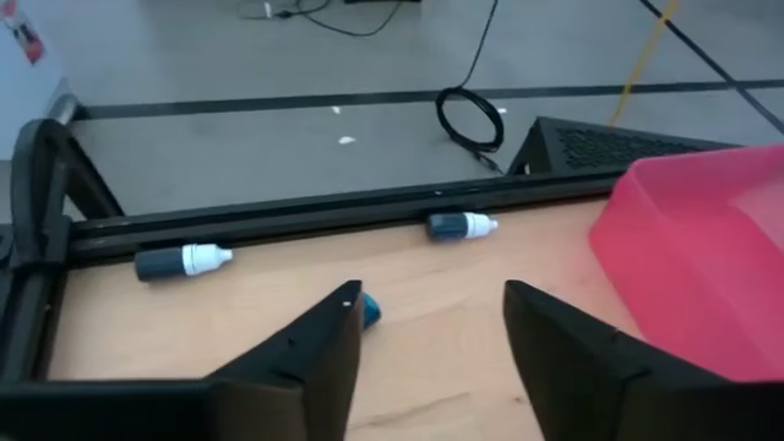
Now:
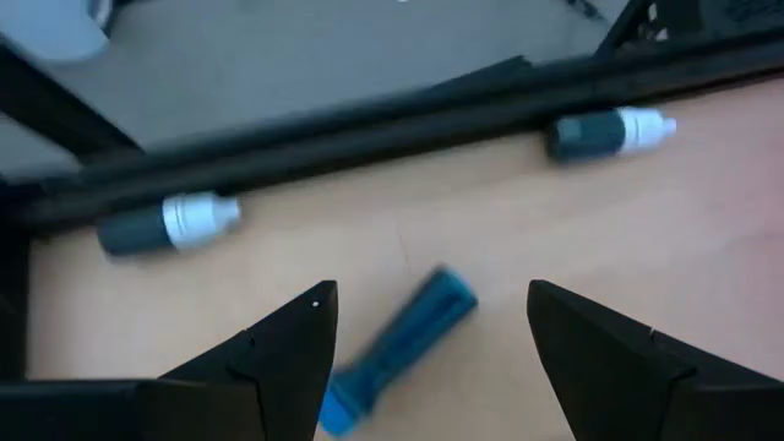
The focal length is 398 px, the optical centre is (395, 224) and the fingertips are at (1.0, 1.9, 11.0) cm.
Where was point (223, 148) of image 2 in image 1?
[224, 216]
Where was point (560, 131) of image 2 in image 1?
[431, 221]
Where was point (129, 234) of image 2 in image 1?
[157, 264]
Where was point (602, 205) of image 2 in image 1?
[457, 267]
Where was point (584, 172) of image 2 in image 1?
[446, 248]
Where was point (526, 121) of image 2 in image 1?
[414, 215]
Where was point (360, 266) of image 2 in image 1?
[307, 296]
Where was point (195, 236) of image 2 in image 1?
[201, 270]
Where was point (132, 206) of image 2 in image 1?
[157, 247]
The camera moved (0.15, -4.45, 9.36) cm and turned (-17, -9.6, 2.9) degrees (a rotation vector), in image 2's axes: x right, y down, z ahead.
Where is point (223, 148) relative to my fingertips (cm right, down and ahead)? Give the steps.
Match in image 1: (224, 216)
Lens distortion: small
With the camera's turn undone = (224, 216) rotated by (17, 9.6, -2.9) degrees = (290, 104)
Disparity in x = 290 - 223 = 67 px
Pixels from centre = 290 - 395 = -105 px
Depth = (focal length * move right - pixels from centre * move ahead) / disparity = (398 * 0.15 - (-105) * 9.36) / 67 = (59.7 - (-982.8)) / 67 = 1042.5 / 67 = 15.6 cm
Right of the camera = (x - centre x) * depth / focal length = (223 - 395) * 15.6 / 398 = -6.7 cm
Down from the camera = (y - centre y) * depth / focal length = (148 - 224) * 15.6 / 398 = -3.0 cm
Offset = (right, down, depth) - fingertips = (-6.7, -3.0, 15.6) - (1.0, 1.9, 11.0) = (-7.7, -4.9, 4.6) cm
Between the fingers? no
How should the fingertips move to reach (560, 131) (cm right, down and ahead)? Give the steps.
Match in image 1: (431, 221)
Lens distortion: small
With the camera's turn undone = (431, 221) rotated by (17, 9.6, -2.9) degrees = (501, 93)
Disparity in x = 501 - 560 = -59 px
Pixels from centre = 501 - 395 = 106 px
Depth = (focal length * move right - pixels from centre * move ahead) / disparity = (398 * 0.15 - 106 * 9.36) / (-59) = (59.7 - 992.16) / (-59) = -932.46 / (-59) = 15.8 cm
Right of the camera = (x - centre x) * depth / focal length = (560 - 395) * 15.8 / 398 = 6.6 cm
Down from the camera = (y - centre y) * depth / focal length = (131 - 224) * 15.8 / 398 = -3.7 cm
Offset = (right, down, depth) - fingertips = (6.6, -3.7, 15.8) - (1.0, 1.9, 11.0) = (5.6, -5.6, 4.8) cm
Between the fingers? no
